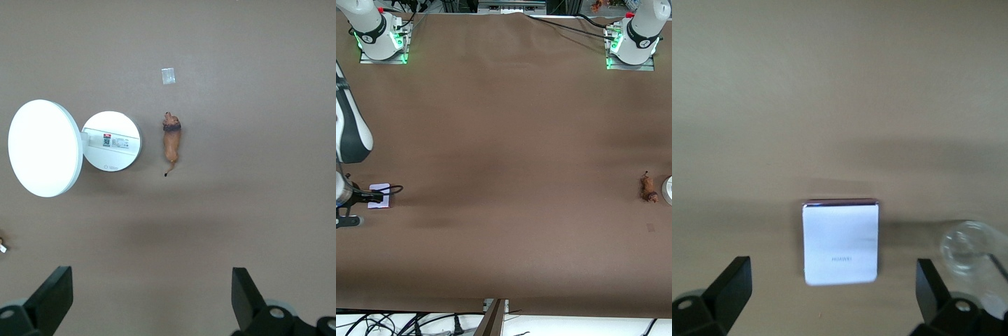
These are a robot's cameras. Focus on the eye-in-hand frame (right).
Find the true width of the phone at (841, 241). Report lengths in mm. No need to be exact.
76mm
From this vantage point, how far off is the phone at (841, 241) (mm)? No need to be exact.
282mm
